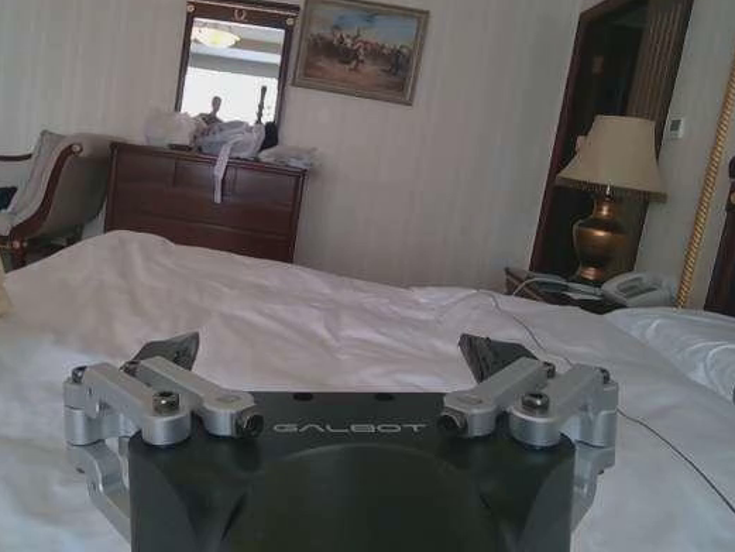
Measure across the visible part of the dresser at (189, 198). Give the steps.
Physical size ≈ 114.5 cm
Edge pixels: (109, 186), (298, 215)
Size in pixels = √((298 - 109)² + (215 - 186)²) = 191 px
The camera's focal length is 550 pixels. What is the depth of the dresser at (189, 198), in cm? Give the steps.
Depth = focal length · physical size / size in pixels = 550 · 114.5 / 191 = 329.7 cm
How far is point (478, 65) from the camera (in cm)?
362.3
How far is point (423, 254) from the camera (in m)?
3.78
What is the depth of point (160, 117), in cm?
343.1
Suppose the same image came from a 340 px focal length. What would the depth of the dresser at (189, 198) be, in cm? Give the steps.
Depth = focal length · physical size / size in pixels = 340 · 114.5 / 191 = 203.8 cm
